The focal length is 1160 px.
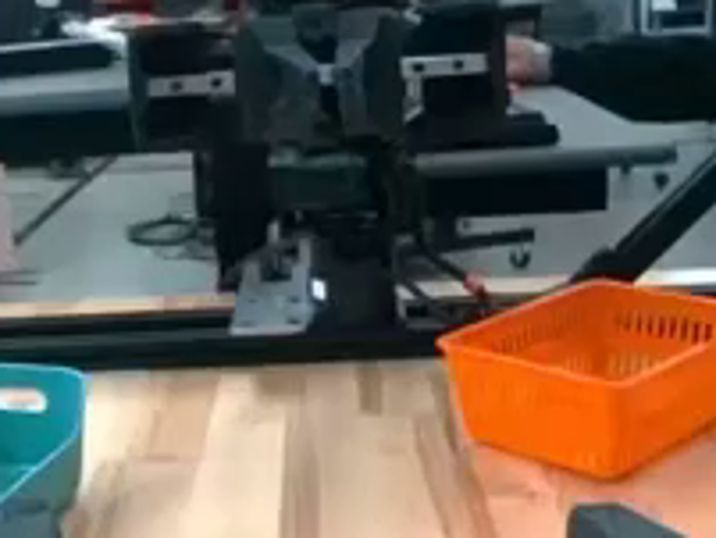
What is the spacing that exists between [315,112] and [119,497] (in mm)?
215

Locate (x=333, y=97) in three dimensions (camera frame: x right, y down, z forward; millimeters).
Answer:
(-14, -79, 547)

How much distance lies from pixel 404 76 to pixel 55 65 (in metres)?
0.82

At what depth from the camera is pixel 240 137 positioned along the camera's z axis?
0.60 meters

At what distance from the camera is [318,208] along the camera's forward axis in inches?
29.48

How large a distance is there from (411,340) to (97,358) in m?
0.21

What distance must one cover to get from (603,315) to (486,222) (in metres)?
0.47

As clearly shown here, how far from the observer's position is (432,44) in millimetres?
604

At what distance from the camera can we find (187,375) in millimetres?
745

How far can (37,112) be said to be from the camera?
110.6 centimetres

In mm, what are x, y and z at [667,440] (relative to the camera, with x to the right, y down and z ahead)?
(155, 88, 604)

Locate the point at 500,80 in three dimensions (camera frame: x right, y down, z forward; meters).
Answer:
(0.070, -0.095, 0.609)

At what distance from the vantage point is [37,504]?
0.52 meters

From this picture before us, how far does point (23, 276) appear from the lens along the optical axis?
155.99 inches

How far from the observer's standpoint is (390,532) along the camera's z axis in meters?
0.53

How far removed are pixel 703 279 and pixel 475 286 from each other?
6.73 inches

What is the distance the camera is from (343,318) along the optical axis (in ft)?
2.54

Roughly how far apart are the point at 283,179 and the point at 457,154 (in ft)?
1.43
